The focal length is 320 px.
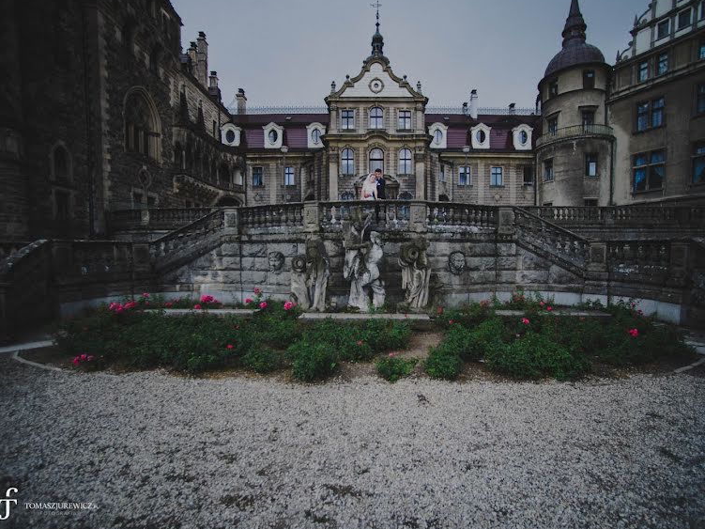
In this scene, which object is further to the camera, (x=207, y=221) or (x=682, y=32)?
(x=682, y=32)

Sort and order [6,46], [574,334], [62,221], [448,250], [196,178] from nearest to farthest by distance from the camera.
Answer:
[574,334], [448,250], [6,46], [62,221], [196,178]

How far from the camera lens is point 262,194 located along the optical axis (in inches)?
1239

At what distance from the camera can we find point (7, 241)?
34.2 ft

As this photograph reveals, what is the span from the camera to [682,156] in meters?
19.0

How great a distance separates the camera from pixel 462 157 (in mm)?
29224

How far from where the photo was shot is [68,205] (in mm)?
16349

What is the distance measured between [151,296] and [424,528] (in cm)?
1043

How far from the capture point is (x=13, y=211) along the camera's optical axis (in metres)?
13.5

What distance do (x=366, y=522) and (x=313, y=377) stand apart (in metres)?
2.74

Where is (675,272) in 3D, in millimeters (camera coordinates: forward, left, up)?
(7346, -8149, -208)

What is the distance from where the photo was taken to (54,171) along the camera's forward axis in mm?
15695

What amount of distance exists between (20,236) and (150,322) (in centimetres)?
1093

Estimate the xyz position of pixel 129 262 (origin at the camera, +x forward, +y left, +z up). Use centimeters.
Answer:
(1058, 695, 6)

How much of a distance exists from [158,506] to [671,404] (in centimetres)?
611

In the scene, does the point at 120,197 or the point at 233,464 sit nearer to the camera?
the point at 233,464

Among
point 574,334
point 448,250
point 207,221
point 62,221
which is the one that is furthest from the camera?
point 62,221

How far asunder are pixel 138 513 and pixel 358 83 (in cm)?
3018

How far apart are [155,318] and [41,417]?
364cm

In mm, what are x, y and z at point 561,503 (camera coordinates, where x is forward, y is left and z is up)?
(2524, -1780, -2016)

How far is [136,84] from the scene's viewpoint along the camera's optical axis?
20.4 meters

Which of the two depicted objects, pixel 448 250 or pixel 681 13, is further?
pixel 681 13

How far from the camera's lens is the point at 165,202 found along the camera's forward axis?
2287cm
